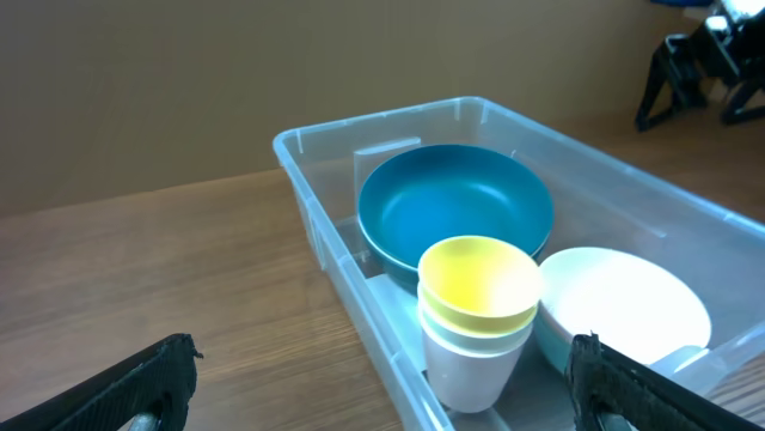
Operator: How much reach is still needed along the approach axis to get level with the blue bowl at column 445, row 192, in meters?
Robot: 0.364 meters.
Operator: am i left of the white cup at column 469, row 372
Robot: Yes.
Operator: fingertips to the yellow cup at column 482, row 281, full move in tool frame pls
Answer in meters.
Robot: Right by 0.069 meters, down by 0.088 meters and forward by 0.152 meters.
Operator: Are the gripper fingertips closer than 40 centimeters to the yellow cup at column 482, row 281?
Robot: Yes.
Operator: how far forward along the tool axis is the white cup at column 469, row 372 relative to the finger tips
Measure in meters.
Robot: 0.106 meters.
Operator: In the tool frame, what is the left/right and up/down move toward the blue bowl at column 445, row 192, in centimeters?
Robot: Right by 7.5 centimeters and down by 10.9 centimeters.
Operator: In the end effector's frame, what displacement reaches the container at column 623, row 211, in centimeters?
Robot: Right by 21.4 centimeters, down by 7.5 centimeters and forward by 24.0 centimeters.
